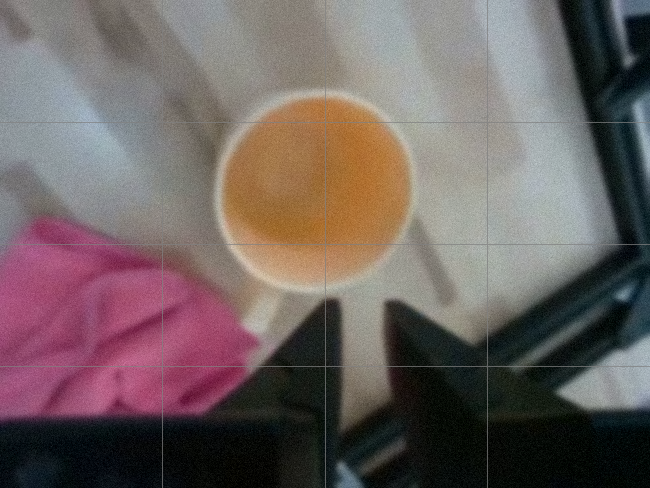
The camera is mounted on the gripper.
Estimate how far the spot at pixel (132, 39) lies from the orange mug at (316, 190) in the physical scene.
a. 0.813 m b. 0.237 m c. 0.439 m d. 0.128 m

d

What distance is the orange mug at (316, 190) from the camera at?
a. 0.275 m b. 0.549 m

a

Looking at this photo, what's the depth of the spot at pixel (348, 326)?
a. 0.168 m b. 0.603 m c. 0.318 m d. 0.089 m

c

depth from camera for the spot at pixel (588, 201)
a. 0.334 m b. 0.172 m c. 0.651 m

a

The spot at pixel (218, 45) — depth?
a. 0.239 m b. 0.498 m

a

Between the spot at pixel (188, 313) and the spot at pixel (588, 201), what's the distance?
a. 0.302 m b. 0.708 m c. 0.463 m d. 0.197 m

a

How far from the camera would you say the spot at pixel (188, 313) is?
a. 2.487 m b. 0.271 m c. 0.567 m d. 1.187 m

b

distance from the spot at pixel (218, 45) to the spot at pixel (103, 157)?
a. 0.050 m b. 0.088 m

b

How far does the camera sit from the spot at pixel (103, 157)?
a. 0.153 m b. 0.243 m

b

